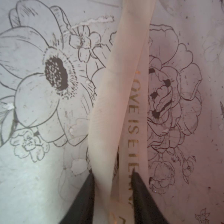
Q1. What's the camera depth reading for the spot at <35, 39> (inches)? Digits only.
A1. 3.4

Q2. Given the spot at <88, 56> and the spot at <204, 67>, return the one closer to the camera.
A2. spot at <88, 56>

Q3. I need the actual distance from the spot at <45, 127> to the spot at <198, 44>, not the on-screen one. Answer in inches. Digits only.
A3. 6.0

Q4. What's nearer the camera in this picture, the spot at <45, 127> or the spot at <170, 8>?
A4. spot at <45, 127>

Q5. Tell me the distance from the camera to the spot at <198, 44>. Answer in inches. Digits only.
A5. 4.7

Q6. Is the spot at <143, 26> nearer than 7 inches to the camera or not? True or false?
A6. True.

